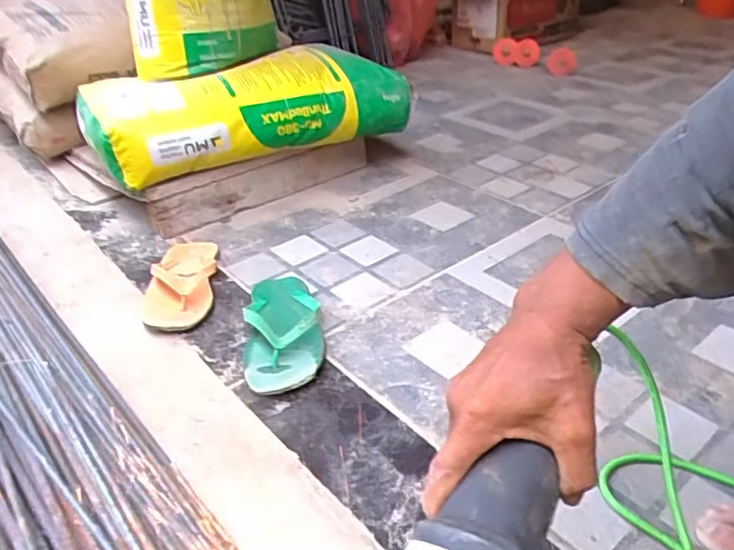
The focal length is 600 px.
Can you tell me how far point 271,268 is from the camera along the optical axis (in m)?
0.91

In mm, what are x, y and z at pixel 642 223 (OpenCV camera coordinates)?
(164, -31, 358)

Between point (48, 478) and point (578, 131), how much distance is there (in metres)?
1.20

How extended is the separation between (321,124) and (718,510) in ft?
2.55

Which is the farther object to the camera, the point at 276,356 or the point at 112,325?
the point at 112,325

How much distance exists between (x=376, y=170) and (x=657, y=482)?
2.517 feet

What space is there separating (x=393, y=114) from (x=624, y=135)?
1.752ft

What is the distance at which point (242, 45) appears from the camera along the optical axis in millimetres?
1007

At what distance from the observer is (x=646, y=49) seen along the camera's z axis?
179.2 cm

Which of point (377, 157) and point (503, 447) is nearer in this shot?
point (503, 447)

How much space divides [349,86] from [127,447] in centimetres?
68.5

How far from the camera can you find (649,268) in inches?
14.11

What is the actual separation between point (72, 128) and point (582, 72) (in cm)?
126.5

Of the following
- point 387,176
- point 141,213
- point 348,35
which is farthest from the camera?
point 348,35

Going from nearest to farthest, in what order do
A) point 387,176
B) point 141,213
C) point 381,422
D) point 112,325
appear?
point 381,422 < point 112,325 < point 141,213 < point 387,176

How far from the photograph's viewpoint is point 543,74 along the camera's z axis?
169.3 centimetres

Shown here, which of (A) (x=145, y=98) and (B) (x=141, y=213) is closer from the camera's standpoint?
(A) (x=145, y=98)

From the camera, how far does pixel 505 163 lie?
118.0 cm

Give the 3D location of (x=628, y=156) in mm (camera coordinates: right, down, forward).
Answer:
(518, -235, 1190)

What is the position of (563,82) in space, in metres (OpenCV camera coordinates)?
(0.522, -0.511, 1.595)

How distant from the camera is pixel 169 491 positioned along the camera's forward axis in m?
0.56

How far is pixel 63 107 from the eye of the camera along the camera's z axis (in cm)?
107.6

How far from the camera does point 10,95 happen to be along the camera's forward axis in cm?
110.3
